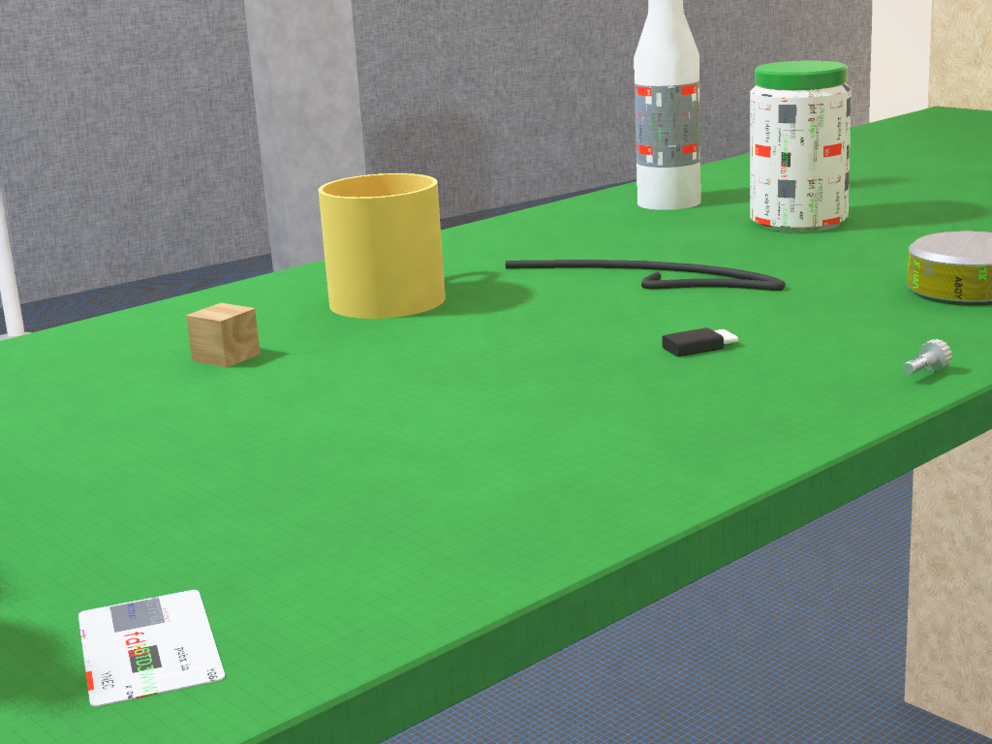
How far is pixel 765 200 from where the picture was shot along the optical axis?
4.125 ft

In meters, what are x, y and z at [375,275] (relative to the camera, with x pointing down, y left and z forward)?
(-0.071, 0.088, 1.070)

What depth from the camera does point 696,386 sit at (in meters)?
0.902

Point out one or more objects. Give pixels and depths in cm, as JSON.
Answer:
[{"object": "cube", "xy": [223, 334], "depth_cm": 98.2}]

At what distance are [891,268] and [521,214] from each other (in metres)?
0.384

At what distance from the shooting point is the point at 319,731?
57.6 centimetres

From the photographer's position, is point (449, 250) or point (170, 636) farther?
point (449, 250)

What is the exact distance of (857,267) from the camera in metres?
1.139

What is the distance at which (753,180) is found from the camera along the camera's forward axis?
1.270m

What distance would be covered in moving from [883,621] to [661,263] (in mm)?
1370

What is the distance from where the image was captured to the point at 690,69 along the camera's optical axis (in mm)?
1331

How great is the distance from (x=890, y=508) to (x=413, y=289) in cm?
187.8

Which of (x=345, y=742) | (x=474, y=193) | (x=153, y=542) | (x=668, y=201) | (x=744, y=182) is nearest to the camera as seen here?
(x=345, y=742)

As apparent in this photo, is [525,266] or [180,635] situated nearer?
[180,635]

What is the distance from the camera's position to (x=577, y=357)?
0.967 metres

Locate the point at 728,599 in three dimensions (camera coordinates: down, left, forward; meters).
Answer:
(0.380, -0.390, 2.444)

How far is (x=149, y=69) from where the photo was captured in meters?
4.549

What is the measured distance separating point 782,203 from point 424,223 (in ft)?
1.133
